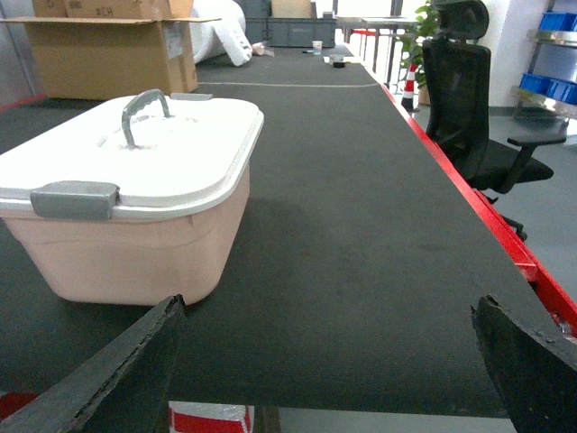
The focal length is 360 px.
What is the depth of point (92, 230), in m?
0.32
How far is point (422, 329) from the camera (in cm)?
38.4
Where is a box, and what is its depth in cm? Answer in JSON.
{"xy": [119, 223], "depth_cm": 31.7}
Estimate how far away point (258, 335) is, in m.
0.38
